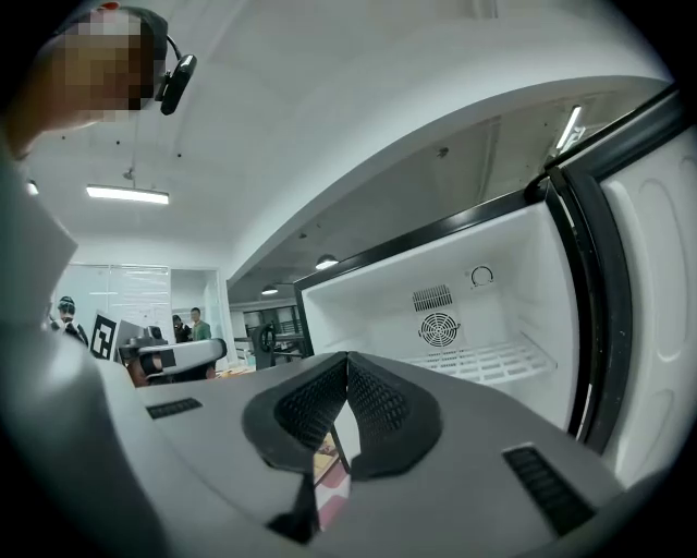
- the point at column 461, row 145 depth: 187.0 centimetres
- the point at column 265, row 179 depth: 191.1 centimetres
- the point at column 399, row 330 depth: 40.2 centimetres
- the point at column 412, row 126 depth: 86.9 centimetres
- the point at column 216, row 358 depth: 15.2 centimetres
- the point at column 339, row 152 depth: 123.1 centimetres
